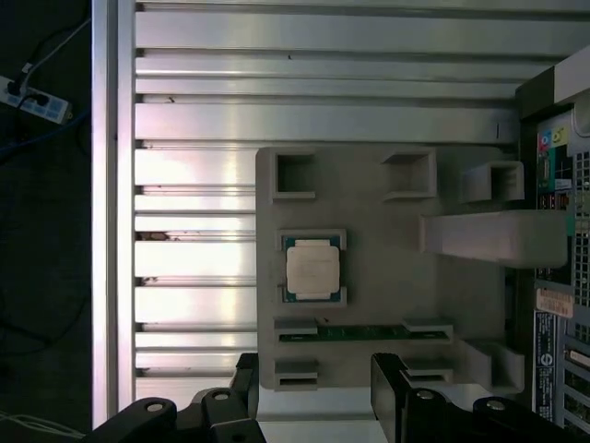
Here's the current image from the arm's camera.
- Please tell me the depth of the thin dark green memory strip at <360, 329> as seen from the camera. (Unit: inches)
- 12.2 in
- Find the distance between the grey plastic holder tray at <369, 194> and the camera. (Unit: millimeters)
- 313 mm
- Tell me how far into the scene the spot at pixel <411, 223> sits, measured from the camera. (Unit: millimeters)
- 315 mm
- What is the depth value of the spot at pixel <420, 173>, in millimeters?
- 292 mm
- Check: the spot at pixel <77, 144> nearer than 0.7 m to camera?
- no
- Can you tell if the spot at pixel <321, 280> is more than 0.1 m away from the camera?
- yes
